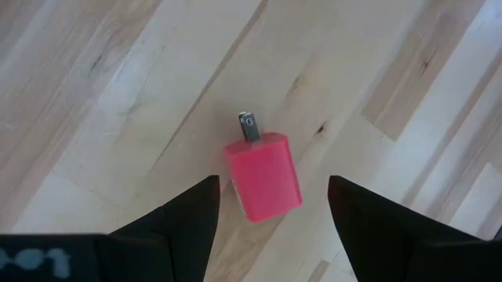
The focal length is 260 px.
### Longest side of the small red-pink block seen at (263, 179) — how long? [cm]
6.0 centimetres

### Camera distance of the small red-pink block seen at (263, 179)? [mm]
130 millimetres

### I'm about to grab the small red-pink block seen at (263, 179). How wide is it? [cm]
3.3 centimetres

